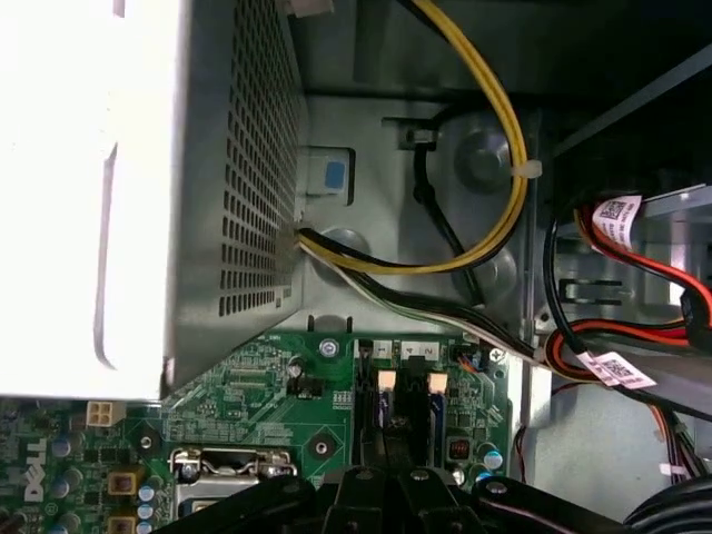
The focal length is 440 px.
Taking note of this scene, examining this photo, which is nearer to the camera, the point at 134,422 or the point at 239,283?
the point at 239,283

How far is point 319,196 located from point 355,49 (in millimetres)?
65

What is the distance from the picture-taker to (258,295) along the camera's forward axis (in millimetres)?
99

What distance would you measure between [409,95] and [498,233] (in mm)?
93

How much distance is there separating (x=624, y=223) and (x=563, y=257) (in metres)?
0.069

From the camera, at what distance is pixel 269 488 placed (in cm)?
10.4

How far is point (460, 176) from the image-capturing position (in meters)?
0.205

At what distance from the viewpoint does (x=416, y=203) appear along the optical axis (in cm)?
20.4

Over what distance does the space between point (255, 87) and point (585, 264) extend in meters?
0.172

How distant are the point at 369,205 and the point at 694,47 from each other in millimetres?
129

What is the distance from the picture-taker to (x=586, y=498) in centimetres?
21.0

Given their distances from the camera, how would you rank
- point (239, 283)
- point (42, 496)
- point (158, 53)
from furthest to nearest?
point (42, 496), point (239, 283), point (158, 53)

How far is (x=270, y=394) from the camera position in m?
0.190

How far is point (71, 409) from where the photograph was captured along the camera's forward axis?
187mm

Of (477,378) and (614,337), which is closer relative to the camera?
(614,337)

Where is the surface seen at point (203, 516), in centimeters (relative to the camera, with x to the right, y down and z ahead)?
(-3.1, 5.0, 9.0)

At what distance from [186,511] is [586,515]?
0.159 metres

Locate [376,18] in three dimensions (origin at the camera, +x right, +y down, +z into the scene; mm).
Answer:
(7, -81, 139)

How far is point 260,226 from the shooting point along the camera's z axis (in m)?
0.099

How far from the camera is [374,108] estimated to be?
204 millimetres

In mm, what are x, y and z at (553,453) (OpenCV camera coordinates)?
(94, 85, 207)

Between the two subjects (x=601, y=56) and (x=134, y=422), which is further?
(x=134, y=422)

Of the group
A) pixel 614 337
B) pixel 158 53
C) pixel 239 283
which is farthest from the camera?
pixel 614 337
